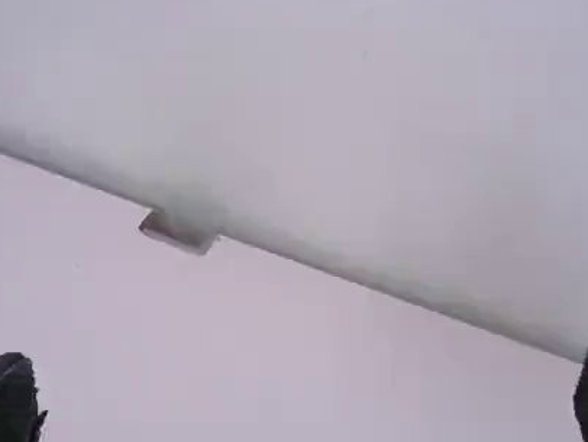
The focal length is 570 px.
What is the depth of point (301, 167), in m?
0.472
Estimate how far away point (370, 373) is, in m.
0.431
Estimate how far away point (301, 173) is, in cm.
47.5
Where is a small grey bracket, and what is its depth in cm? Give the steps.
Position in the image: (157, 225)
Endpoints: (144, 218), (210, 247)
Span in the image = √((210 - 144)² + (247 - 218)²) = 72 px
Actual span ≈ 6.7 cm
Distance = focal length · actual span / span in the image = 570 · 6.7 / 72 = 53.0 cm
